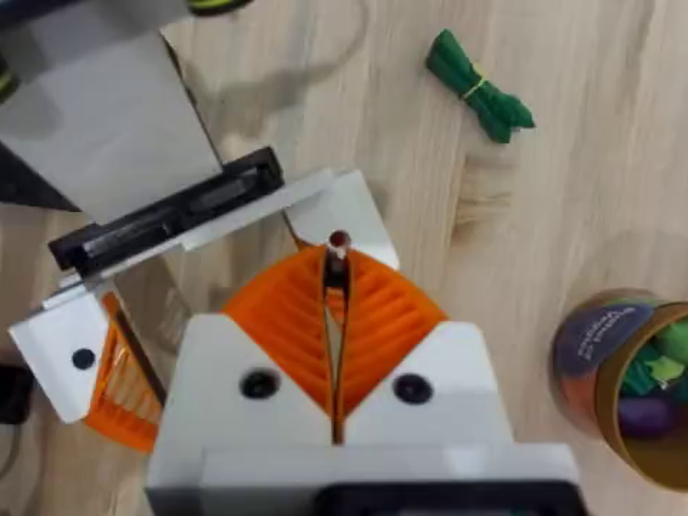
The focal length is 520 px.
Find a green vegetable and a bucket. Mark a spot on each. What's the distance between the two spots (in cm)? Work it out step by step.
Green vegetable: pixel (479, 86), depth: about 41.1 cm
Bucket: pixel (672, 387), depth: about 43.8 cm
Gap in the image plane: about 29.8 cm
Depth gap = 43.8 - 41.1 = 2.7 cm
Total distance = sqrt(gap in the image plane^2 + depth gap^2) = sqrt(29.8^2 + 2.7^2) = 29.9 cm
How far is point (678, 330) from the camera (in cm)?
37.8
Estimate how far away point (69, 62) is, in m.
0.14
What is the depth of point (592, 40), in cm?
44.1
